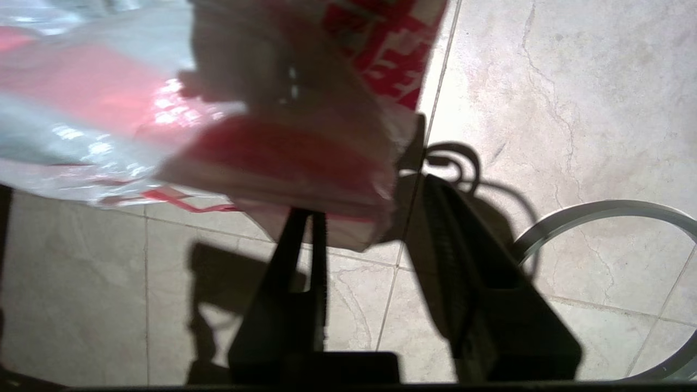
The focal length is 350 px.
Q: Quick one: depth of the point at x=576, y=294 (cm)? Leave out the unit.
A: 40
Q: From the camera's point of view, which is nearer: the point at x=574, y=133 or the point at x=166, y=328?
A: point at x=574, y=133
Q: camera-to-point at x=200, y=253 minus camera-to-pale floor tiles @ x=544, y=87 (cm)? Leave out the unit.
A: 9
